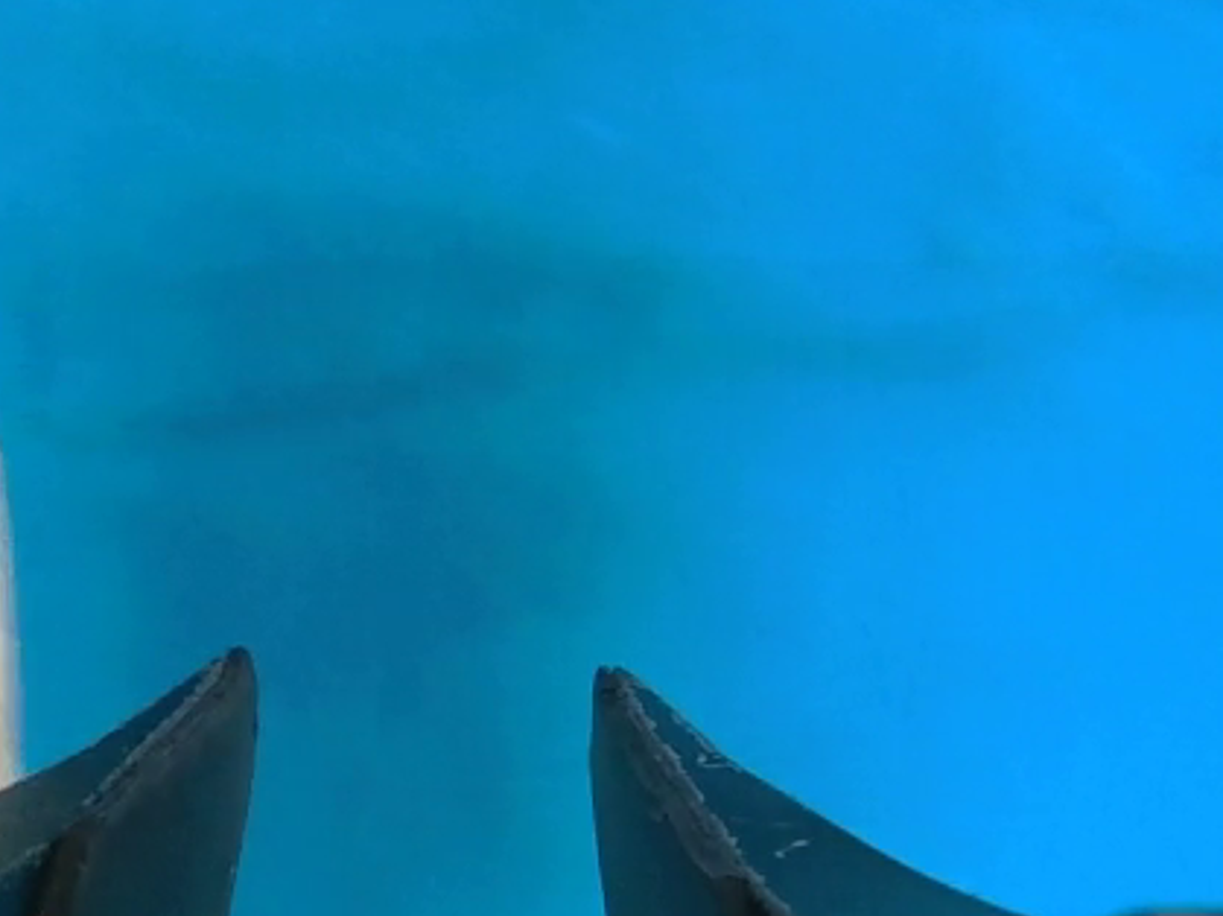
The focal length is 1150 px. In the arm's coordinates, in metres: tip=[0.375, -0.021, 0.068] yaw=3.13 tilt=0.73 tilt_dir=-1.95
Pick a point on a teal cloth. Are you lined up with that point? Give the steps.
Teal cloth: at (815, 290)
Spot straight below the gripper: (344, 595)
Offset right in the image ≈ 0.085 m
Offset up in the image ≈ 0.052 m
Image right, in the arm's axes = (cos(yaw), sin(yaw)) = (cos(3.13), sin(3.13)) = (-1.000, 0.012)
Image up, in the arm's axes = (-sin(yaw), cos(yaw)) = (-0.012, -1.000)
Move = offset right · image right + offset up · image up = 0.085 · (-1.000, 0.012) + 0.052 · (-0.012, -1.000) = (-0.086, -0.051) m
Target = tip + move = (0.375, -0.021) + (-0.086, -0.051) = (0.289, -0.072) m
Length of the move = √((-0.086)² + (-0.051)²) = 0.100 m
Lined up (within 0.02 m)? 0.100 ≥ 0.02, so no
